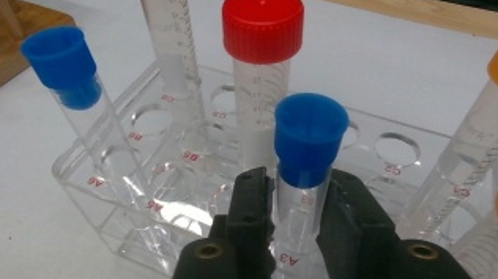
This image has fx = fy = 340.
The distance between the lens and the blue cap located at <311, 117> is 6 cm.
At its longest, the blue cap located at <311, 117> measures roughly 2 cm.
